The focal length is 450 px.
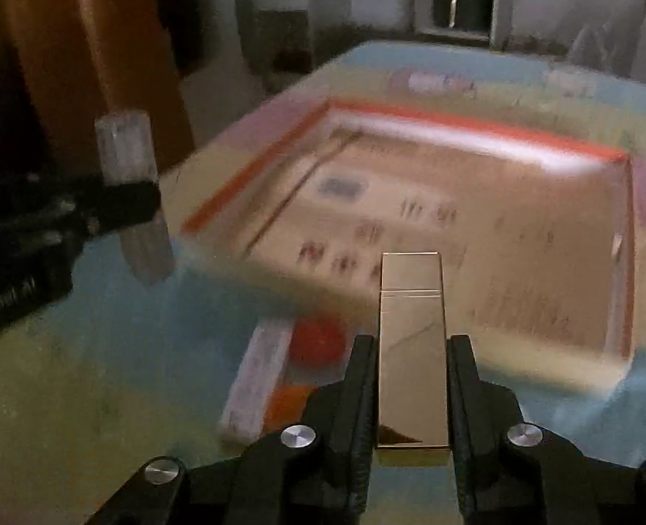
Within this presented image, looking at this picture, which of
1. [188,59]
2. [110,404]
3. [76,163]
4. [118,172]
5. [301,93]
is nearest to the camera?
[118,172]

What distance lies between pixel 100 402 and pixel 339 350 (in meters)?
0.158

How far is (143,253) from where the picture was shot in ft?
0.586

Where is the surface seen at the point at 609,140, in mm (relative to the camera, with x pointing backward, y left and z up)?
(-395, -299, 128)

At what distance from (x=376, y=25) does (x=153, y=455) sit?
83.65 inches

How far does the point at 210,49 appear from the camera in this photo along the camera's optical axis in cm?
280.5

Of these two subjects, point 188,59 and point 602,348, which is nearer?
point 602,348

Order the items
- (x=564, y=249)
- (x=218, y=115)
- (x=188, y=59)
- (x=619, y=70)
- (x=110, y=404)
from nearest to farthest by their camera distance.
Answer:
(x=110, y=404) < (x=564, y=249) < (x=619, y=70) < (x=218, y=115) < (x=188, y=59)

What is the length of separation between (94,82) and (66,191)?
0.876 feet

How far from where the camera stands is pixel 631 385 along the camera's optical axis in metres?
0.206

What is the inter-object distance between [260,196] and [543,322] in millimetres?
247

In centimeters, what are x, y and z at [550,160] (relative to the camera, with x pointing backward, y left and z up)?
(-35.8, -20.0, 9.1)

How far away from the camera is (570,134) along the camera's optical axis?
1.340ft

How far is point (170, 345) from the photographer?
11.09 inches

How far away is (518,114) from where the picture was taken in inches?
17.67

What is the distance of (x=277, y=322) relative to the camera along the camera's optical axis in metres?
0.272

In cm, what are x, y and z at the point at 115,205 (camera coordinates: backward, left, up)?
(-16.1, 8.1, 2.0)

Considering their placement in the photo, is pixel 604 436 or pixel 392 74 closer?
pixel 604 436

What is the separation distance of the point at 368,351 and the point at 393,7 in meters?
2.103

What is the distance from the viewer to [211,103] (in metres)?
2.222

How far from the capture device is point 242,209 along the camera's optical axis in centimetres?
37.1

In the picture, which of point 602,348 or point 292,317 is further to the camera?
point 292,317

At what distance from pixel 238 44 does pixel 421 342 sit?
296.3 cm
